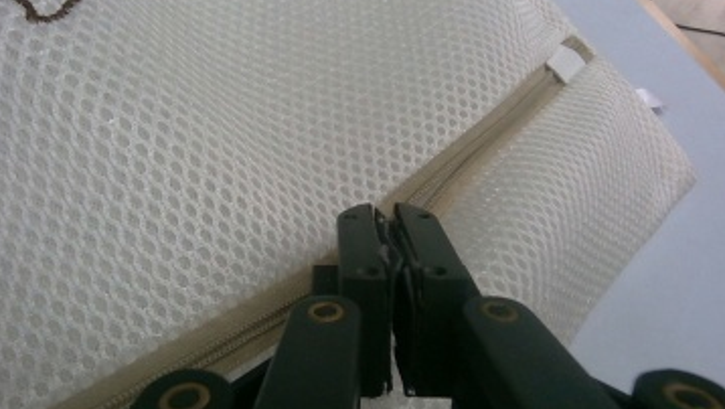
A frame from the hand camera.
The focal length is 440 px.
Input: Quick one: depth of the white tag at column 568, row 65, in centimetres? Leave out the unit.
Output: 19.0
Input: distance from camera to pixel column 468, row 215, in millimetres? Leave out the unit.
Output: 113
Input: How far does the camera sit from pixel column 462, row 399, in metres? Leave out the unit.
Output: 0.070
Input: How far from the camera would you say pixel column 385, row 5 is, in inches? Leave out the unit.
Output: 6.4
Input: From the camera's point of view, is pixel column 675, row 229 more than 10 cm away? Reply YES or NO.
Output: YES.
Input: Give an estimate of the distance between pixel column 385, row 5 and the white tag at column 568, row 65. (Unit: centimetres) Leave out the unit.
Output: 8.4
